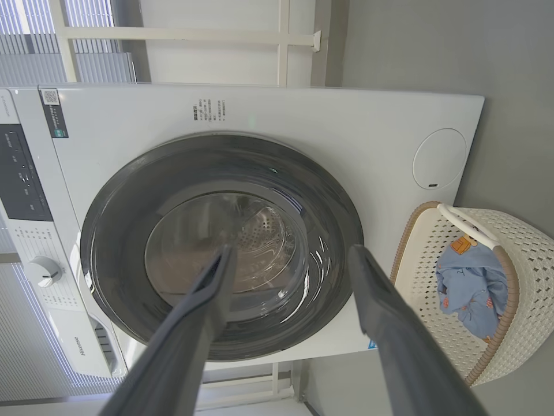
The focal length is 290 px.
[request] Say the depth of pixel (113, 123). Answer in a sentence.
[reply] Relative to the camera, pixel (113, 123) sits at a depth of 39.3 cm.
[request] Is pixel (461, 288) set back farther from the camera than pixel (118, 49)? Reply YES or NO.
[reply] NO
[request] What's the camera depth reading for pixel (77, 100)? Answer in a sentence.
[reply] The distance between the lens and pixel (77, 100) is 37.8 cm.
